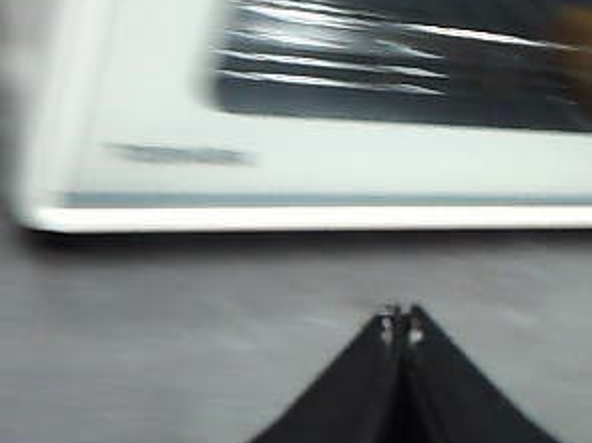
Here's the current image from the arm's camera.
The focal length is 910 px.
Depth comparison of the surface at x=452, y=191 and the surface at x=177, y=23: the farther is the surface at x=452, y=191.
The camera is separated from the surface at x=21, y=267 by thirty centimetres.
From the lens, the surface at x=474, y=199 is about thirty-three centimetres away.
Seen from the camera, the surface at x=251, y=211 lies at a depth of twenty-nine centimetres.
Along the camera's viewing axis, the surface at x=324, y=323 is thirty-one centimetres out.
As the crow flies, the surface at x=560, y=131 to the surface at x=452, y=191 is five centimetres.
